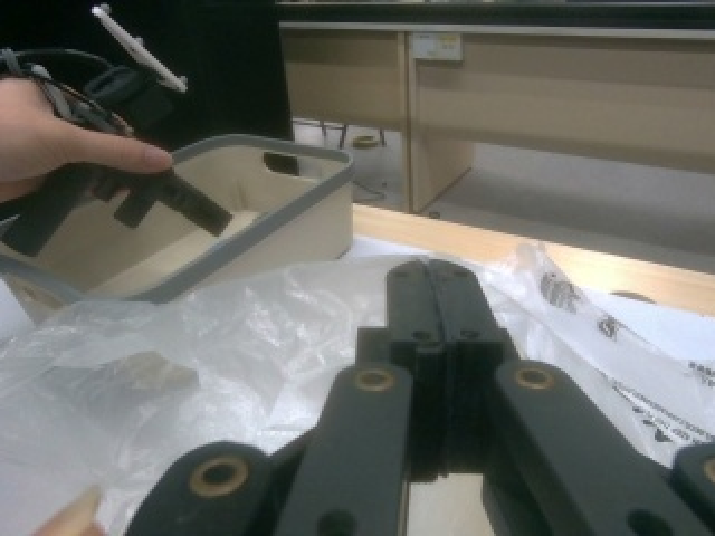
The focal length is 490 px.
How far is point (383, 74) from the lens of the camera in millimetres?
1756

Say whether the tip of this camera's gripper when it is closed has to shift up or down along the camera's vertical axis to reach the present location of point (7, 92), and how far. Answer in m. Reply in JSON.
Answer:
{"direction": "up", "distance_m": 0.114}

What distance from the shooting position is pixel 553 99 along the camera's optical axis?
4.837 feet

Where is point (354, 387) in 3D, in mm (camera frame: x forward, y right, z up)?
(69, 0, -17)

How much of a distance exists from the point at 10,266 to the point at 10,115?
0.350 ft

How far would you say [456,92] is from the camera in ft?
5.357

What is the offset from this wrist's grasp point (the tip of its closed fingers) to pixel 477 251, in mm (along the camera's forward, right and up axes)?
(375, 106, 23)

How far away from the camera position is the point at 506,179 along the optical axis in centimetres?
223.1

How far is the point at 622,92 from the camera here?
135.8cm

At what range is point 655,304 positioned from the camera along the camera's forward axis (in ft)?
1.329

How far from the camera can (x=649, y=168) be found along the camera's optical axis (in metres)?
2.202

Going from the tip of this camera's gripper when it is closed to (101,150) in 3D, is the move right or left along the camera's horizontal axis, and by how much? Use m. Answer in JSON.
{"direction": "left", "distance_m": 0.178}

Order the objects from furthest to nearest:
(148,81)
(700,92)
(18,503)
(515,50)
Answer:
(515,50), (700,92), (148,81), (18,503)

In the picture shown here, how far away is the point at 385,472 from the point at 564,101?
163.2 centimetres

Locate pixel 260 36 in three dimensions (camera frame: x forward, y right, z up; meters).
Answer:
(1.304, -0.257, 0.615)

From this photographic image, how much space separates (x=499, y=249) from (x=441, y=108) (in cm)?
133.8

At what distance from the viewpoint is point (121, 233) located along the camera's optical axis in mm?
474

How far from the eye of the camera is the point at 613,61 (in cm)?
132.4

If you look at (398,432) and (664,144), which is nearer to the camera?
(398,432)

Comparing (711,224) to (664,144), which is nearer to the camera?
(664,144)

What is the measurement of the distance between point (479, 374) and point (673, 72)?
155.0 centimetres

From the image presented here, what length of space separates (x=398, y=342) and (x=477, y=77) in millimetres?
1658

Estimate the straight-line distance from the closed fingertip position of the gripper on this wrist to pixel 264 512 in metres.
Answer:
0.067

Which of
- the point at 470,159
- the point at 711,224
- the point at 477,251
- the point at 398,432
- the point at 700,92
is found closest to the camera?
the point at 398,432

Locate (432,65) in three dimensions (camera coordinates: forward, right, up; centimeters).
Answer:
(162.9, 25.5, 68.4)

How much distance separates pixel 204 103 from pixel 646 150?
1.264 meters

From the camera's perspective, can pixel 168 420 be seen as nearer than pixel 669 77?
Yes
